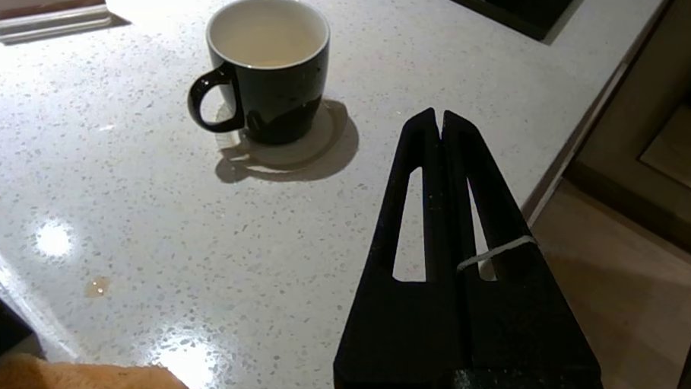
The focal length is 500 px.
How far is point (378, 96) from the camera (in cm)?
47.9
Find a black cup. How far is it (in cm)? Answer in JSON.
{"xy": [266, 74], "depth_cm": 34.8}
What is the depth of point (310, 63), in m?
0.36
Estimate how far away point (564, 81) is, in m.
0.53
